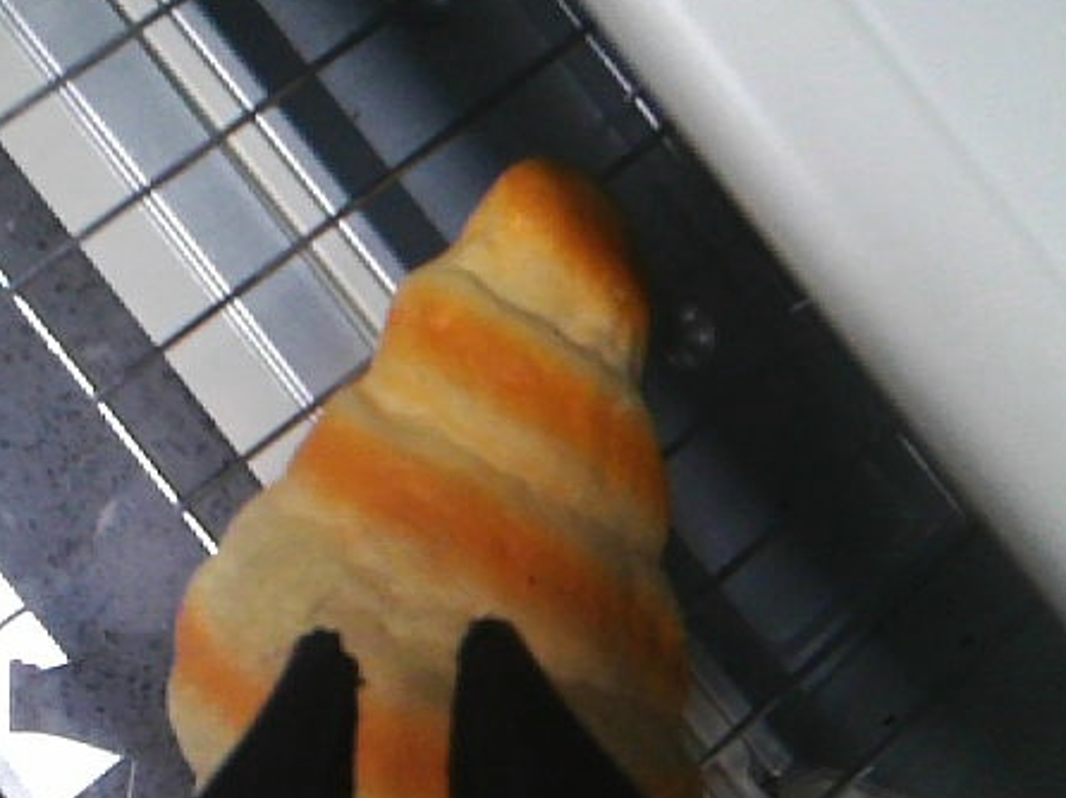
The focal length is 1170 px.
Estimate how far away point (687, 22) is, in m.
0.087
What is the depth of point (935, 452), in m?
0.102
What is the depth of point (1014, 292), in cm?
8.7
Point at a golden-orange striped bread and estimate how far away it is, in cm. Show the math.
Position in the image: (484, 476)
Opposite edges: (183, 611), (658, 559)
Span in pixels = sqrt((658 - 183)^2 + (611 - 559)^2) = 478 px
True span: about 7.0 cm
Depth = focal length * true span / span in pixels = 1170 * 7.0 / 478 = 17.1 cm
